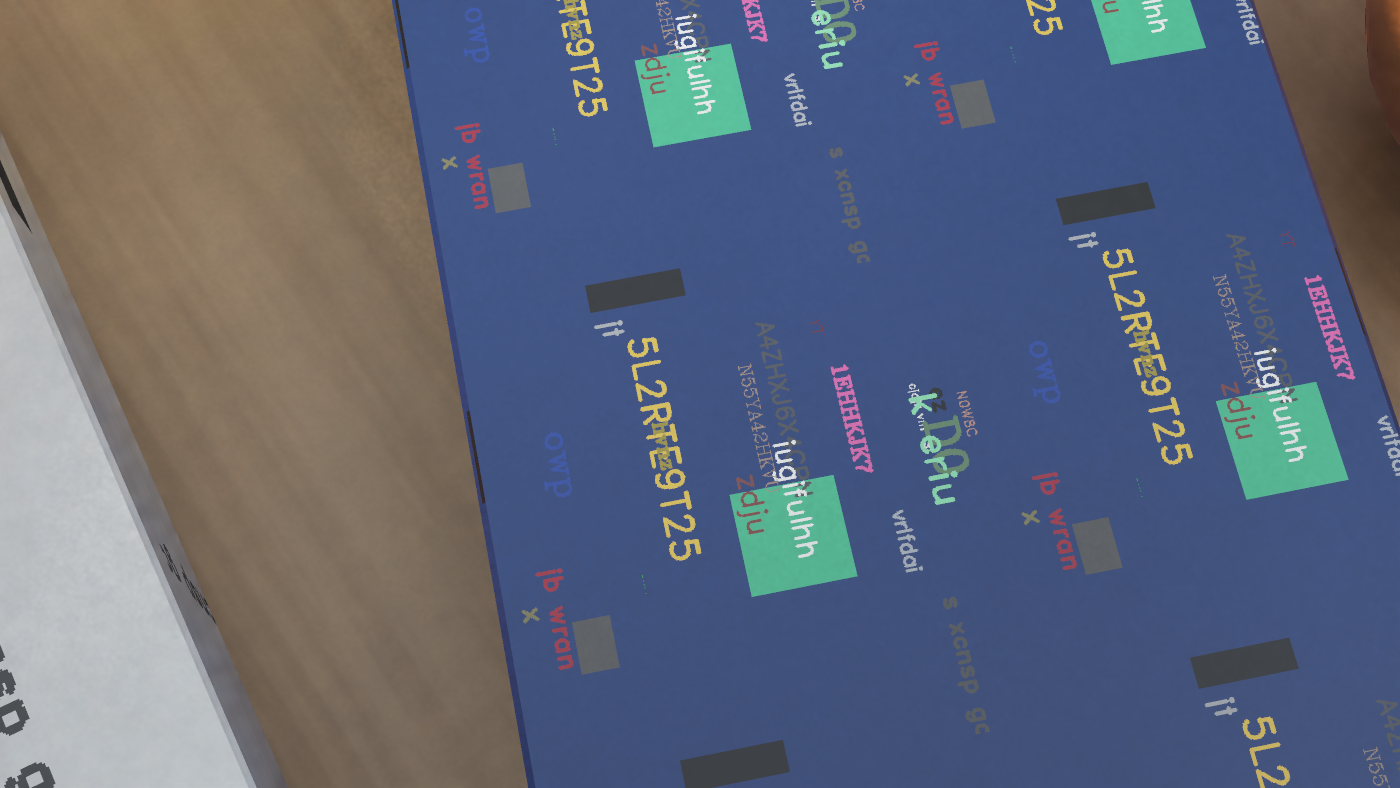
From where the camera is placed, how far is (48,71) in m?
0.330

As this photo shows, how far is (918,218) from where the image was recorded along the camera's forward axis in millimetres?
248

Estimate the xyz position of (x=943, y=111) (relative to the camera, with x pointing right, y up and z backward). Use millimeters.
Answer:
(29, 34, -253)

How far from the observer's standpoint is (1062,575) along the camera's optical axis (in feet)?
0.763

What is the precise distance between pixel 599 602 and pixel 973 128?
0.241ft

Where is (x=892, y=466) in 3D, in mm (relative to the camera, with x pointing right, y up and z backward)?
(22, -8, -237)

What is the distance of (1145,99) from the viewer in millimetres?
254

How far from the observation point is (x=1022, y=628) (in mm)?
230

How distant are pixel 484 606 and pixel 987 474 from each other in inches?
3.58

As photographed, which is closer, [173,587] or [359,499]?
[173,587]

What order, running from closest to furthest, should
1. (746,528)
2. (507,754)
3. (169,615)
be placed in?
(746,528) → (169,615) → (507,754)

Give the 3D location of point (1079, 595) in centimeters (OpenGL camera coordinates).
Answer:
(4.2, -2.2, -23.2)

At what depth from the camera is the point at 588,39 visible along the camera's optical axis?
25.7 centimetres

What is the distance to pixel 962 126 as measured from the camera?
252mm

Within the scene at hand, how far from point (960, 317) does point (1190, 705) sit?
0.167ft

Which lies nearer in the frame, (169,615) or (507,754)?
(169,615)

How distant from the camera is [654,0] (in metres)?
0.259

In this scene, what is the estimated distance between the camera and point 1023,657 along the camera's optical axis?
0.229 meters

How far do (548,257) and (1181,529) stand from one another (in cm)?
7.9

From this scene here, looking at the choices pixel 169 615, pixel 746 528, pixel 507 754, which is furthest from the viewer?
pixel 507 754

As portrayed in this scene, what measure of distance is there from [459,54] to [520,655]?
0.076 meters

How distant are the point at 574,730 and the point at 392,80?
0.453 feet
